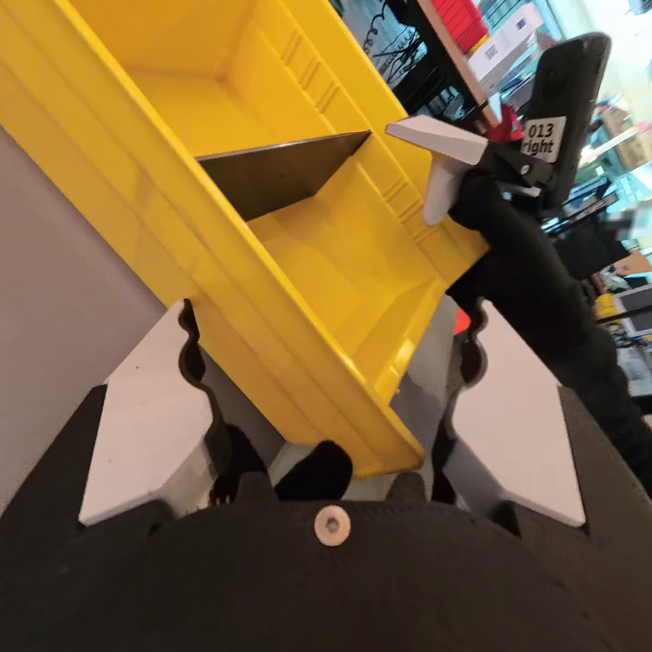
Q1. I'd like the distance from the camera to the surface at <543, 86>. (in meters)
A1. 0.220 meters.

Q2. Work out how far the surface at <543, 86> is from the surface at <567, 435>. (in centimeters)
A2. 28.4 centimeters.

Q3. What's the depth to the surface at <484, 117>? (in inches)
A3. 48.4 inches.

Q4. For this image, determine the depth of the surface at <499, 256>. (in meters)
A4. 0.239 meters.

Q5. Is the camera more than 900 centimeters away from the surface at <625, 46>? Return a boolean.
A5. False

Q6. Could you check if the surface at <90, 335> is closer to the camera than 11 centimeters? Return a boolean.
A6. False

